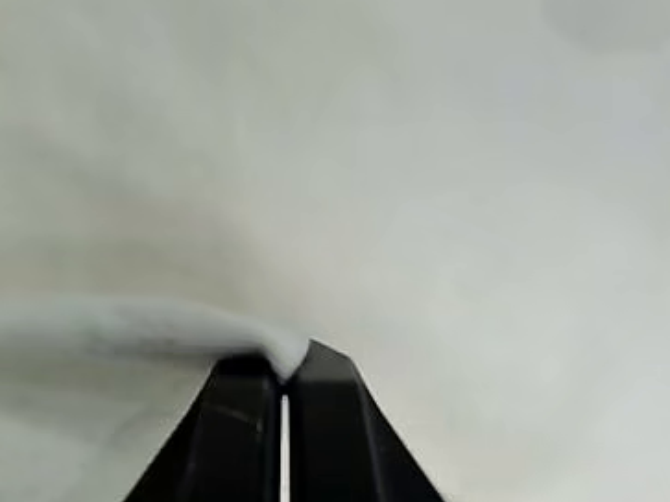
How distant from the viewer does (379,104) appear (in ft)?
0.404

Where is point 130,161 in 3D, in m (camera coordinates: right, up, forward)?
(-0.037, 0.016, 0.100)

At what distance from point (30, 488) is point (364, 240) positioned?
7.7 centimetres

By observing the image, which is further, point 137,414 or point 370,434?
point 137,414

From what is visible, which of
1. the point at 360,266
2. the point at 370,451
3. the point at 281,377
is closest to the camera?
the point at 370,451

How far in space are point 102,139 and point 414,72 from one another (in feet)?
0.219

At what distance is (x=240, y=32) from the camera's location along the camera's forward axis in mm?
111

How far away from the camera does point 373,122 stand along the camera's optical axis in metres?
0.122

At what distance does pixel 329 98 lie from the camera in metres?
0.118

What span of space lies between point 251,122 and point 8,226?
48 mm

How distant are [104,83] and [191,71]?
0.016 meters

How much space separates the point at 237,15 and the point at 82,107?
3.4cm

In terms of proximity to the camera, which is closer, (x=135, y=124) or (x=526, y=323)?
(x=135, y=124)

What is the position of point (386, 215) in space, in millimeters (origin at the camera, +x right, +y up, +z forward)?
(11, 7, 121)

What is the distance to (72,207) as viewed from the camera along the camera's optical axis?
3.74 inches

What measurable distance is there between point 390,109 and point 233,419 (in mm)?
79

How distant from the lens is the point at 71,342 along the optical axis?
0.293ft

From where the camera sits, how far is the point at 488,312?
0.130 m

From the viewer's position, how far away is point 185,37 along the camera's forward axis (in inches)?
4.21

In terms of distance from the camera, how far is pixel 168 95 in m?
0.104

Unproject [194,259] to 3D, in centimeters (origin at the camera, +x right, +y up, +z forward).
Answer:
(-2.6, -0.2, 10.2)

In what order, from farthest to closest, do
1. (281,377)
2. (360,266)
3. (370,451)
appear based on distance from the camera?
(360,266) → (281,377) → (370,451)

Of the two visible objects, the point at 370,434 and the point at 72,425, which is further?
the point at 72,425
